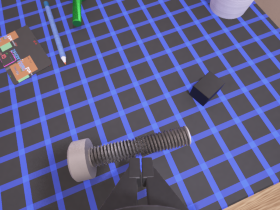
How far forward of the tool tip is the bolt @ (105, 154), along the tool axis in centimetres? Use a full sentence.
The bolt @ (105, 154) lies ahead of the gripper tips, along the gripper axis, by 2.7cm.
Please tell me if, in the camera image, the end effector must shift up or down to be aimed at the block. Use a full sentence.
Seen from the hand camera, aiming at the block calls for a shift up.
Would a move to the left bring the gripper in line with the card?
Yes
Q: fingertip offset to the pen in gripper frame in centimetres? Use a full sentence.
To land the fingertips on the pen, translate the gripper 11.4cm left, 9.6cm up and 15.9cm forward.
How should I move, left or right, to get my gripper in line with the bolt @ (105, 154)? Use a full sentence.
Aligning the TCP with the bolt @ (105, 154) requires a shift to the left.
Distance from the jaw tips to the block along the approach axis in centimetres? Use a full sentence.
The along-axis distance from the fingertips to the block works out to 7.2cm.
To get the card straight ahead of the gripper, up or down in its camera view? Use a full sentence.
The gripper, to aim squarely at the card, must move in the image up.
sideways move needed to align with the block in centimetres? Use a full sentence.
Seen from the wrist camera, the block is offset from the fingertips by 7.2cm right.
